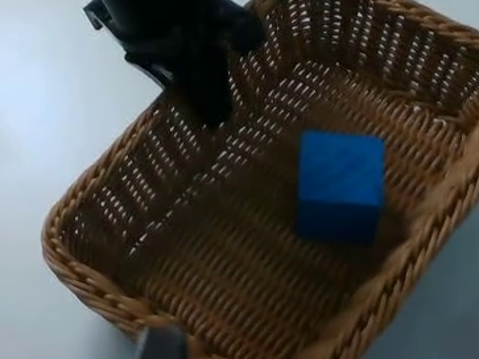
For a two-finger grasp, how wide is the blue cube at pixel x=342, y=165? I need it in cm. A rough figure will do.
Approx. 5 centimeters
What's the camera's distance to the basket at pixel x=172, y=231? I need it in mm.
Approx. 553 millimeters
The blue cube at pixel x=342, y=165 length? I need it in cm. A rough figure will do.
Approx. 7 centimeters
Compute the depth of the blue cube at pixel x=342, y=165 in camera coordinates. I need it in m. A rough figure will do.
Approx. 0.50 meters
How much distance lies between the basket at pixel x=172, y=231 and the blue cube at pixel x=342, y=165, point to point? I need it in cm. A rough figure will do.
Approx. 12 centimeters
